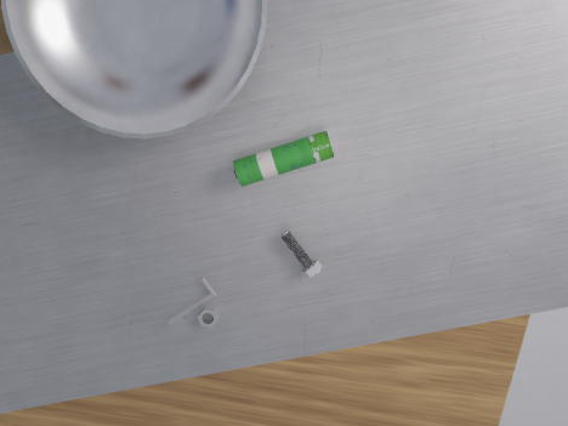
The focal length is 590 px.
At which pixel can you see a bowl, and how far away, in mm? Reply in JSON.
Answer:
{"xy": [135, 29], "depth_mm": 379}

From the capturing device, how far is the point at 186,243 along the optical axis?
413 millimetres

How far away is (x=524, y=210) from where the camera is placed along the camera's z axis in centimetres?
40.8

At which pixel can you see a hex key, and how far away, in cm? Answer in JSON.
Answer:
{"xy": [197, 302], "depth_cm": 41.9}

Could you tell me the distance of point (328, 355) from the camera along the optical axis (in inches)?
17.07

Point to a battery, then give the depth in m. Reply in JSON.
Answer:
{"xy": [283, 159], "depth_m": 0.383}

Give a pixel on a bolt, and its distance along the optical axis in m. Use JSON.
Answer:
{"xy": [301, 255], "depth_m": 0.405}

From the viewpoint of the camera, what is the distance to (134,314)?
425 mm

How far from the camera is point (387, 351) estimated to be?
17.04 inches

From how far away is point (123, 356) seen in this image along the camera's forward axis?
432mm

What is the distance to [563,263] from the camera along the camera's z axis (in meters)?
0.416

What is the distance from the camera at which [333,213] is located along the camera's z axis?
40.9cm
